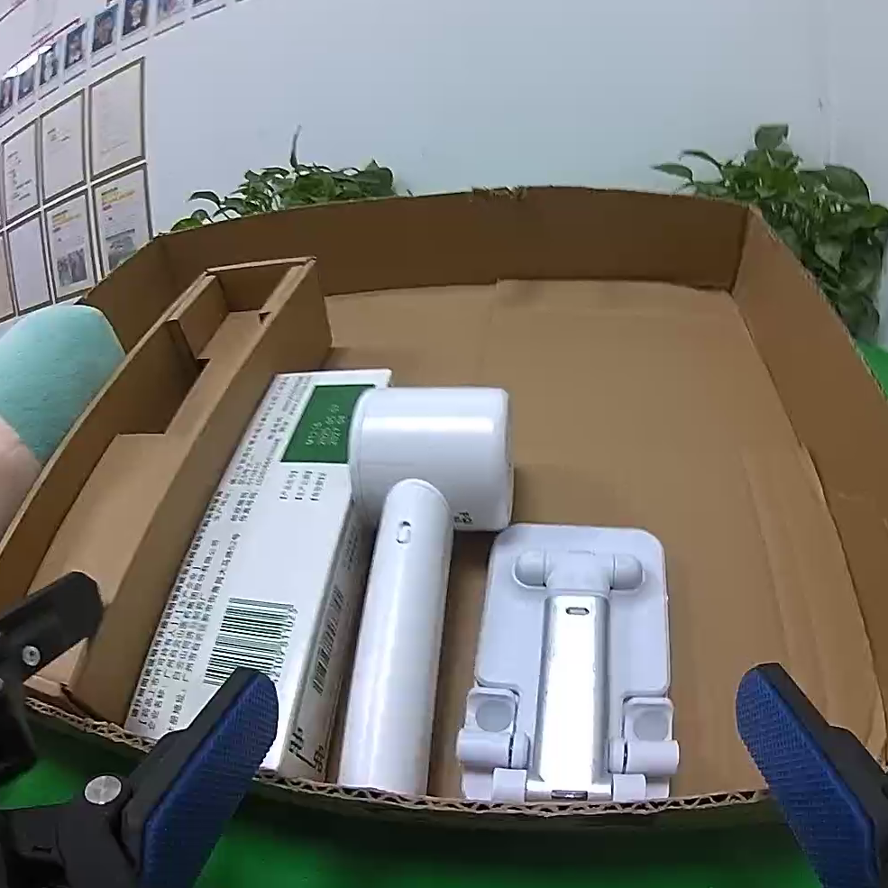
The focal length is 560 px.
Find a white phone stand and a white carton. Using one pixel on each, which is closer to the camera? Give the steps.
White phone stand: at (566, 709), depth ≈ 15.5 cm
White carton: at (270, 575), depth ≈ 17.7 cm
Comparison: 15.5 < 17.7
Closer: white phone stand
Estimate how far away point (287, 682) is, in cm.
15.3
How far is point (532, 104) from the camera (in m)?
0.936
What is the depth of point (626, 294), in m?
0.347
